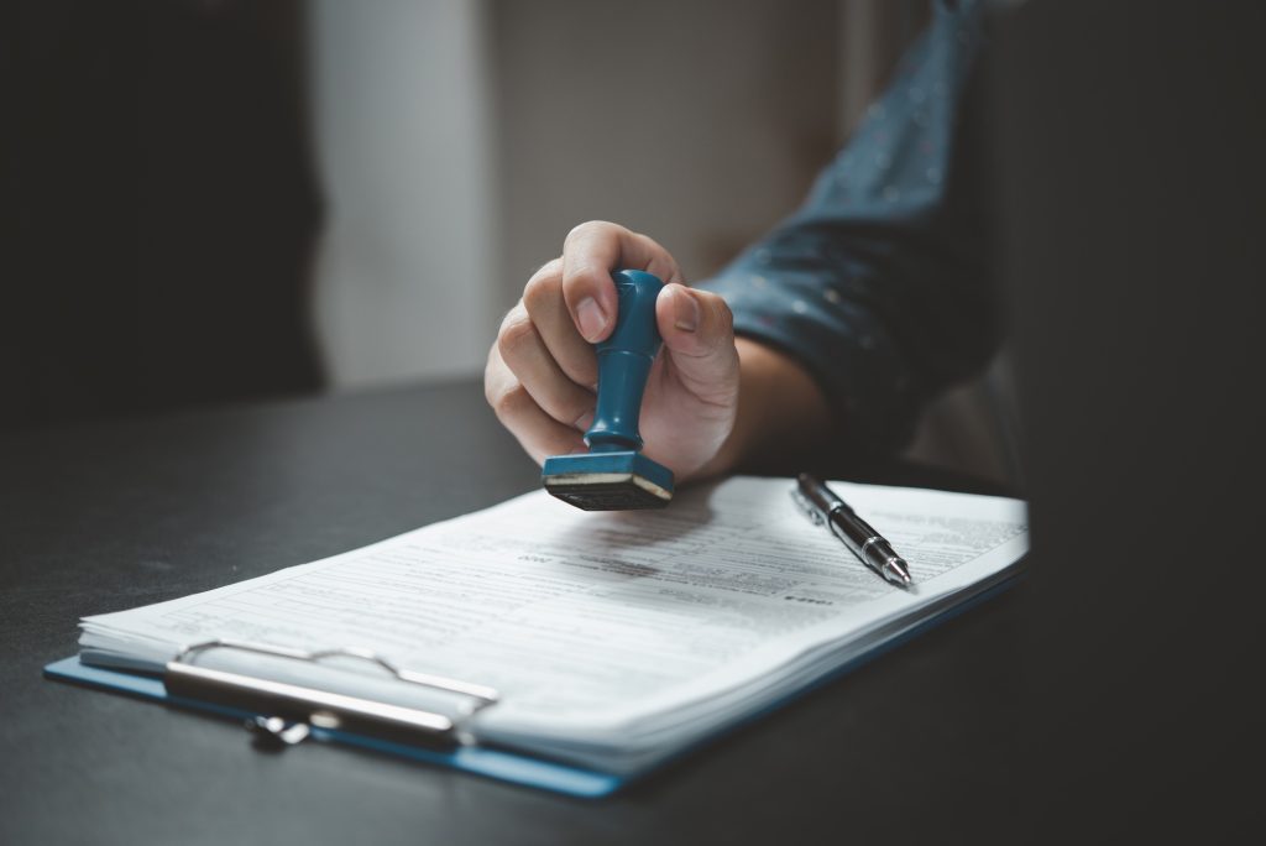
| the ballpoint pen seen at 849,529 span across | 1.1 centimeters |
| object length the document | 31.5 centimeters |
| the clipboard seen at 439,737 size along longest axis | 28.0 centimeters |
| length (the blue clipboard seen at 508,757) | 27.7 centimeters |
